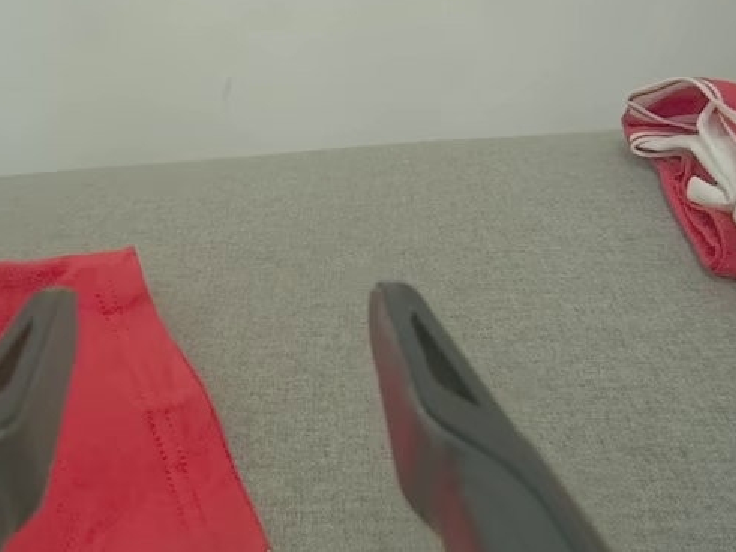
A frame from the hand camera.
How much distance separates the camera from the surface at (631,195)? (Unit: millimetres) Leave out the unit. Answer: 371
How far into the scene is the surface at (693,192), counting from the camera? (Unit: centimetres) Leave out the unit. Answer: 33.6
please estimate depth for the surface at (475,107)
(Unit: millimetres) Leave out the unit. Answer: 615
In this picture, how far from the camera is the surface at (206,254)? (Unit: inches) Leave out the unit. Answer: 13.1
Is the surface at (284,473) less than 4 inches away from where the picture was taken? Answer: No
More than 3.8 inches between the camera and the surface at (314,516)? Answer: Yes
